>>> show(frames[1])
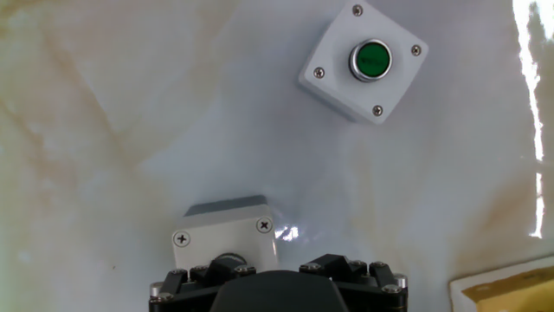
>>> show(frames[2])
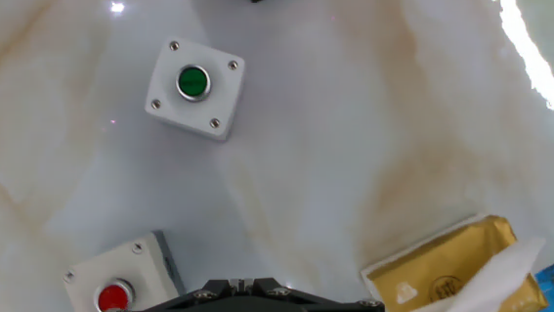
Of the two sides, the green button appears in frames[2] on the left.
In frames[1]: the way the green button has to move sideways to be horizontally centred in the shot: left.
